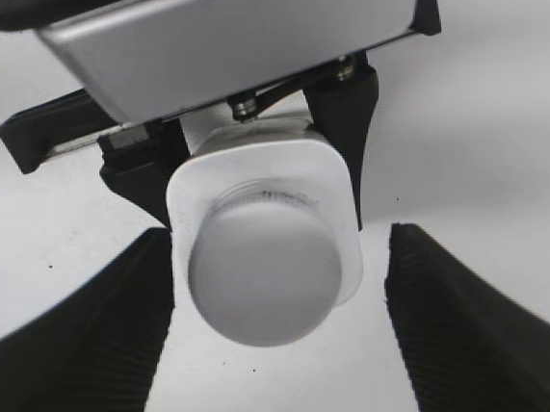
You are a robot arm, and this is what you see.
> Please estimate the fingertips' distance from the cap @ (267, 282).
about 0.006 metres
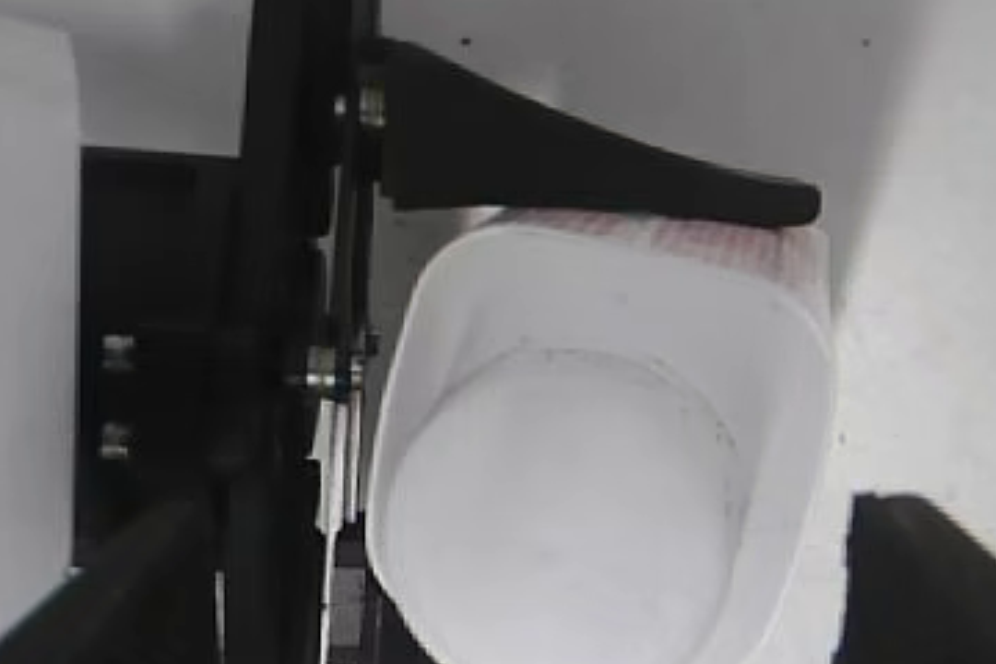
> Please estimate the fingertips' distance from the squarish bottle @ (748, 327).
about 0.058 metres
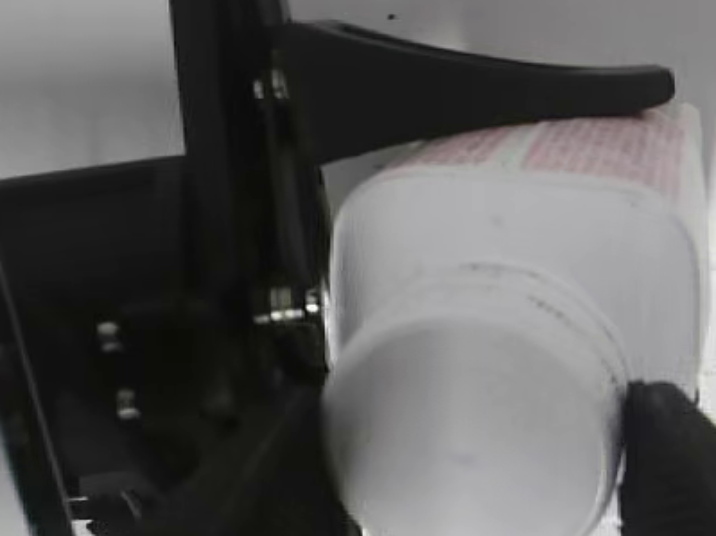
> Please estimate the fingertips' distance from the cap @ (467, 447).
about 0.016 metres
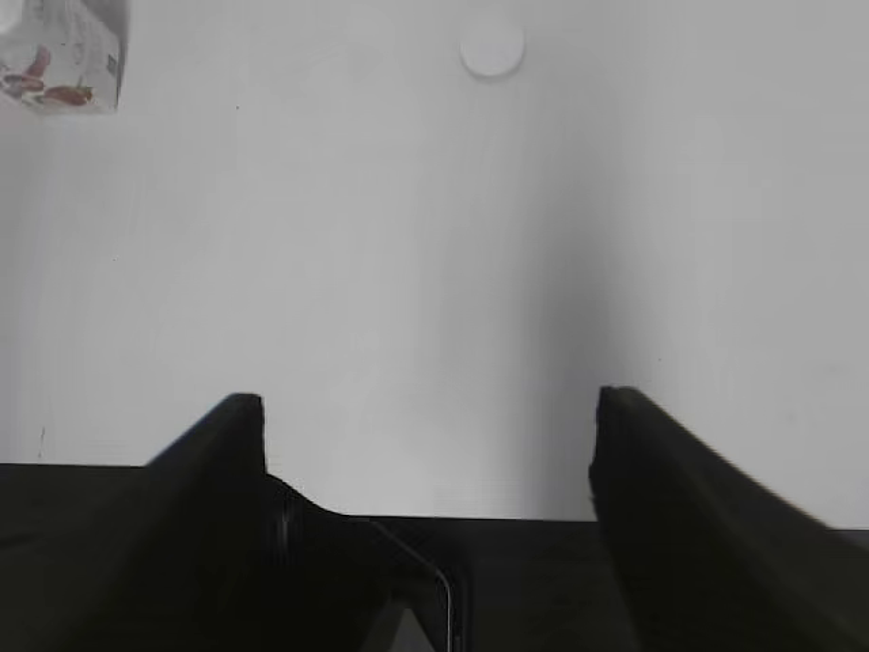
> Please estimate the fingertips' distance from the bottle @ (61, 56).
about 0.362 metres
